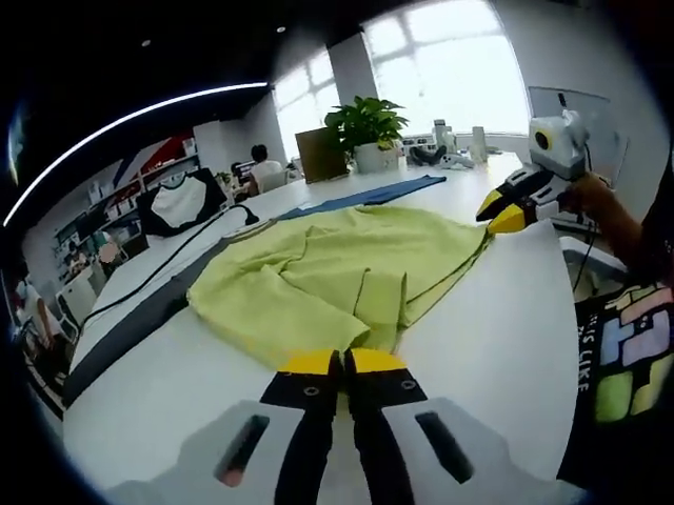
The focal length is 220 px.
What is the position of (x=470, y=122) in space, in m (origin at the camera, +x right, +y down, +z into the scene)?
(1.323, -1.343, 1.777)

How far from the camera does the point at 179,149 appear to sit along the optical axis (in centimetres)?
352.4

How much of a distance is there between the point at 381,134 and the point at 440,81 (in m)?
1.787

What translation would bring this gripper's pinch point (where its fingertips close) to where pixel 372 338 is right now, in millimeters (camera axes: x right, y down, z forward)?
(20, 7, 12)

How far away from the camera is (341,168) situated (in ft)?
3.391

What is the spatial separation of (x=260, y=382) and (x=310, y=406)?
81 millimetres

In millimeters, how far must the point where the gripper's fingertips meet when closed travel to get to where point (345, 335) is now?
9

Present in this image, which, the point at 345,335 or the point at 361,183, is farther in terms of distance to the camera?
the point at 361,183

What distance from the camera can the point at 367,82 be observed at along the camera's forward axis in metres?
2.236

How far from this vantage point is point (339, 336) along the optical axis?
133 mm

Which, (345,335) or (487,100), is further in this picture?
(487,100)

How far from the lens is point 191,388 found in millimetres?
111

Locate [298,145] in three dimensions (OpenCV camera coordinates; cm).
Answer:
(-21.7, -48.8, 94.3)

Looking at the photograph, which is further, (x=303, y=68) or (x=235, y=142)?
(x=235, y=142)

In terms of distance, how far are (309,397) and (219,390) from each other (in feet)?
0.323

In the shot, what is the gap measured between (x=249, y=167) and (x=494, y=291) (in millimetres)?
3623

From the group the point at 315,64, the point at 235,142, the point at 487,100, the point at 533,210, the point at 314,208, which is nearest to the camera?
the point at 533,210

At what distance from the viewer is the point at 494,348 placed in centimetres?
10.4

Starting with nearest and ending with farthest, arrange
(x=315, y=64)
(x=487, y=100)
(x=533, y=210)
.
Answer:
1. (x=533, y=210)
2. (x=487, y=100)
3. (x=315, y=64)

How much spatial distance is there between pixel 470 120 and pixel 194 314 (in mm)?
2595

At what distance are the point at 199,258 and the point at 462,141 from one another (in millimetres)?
2468

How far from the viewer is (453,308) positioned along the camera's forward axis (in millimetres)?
146

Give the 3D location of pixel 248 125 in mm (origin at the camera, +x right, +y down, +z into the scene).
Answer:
(-2411, -3090, 4508)

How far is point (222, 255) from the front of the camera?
34.2 cm

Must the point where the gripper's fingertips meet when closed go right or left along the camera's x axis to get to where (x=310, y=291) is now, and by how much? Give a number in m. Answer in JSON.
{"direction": "left", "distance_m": 0.027}

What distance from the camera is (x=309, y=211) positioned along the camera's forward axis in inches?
18.42

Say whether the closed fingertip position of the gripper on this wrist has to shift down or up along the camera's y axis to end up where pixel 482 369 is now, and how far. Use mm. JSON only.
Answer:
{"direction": "down", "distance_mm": 19}
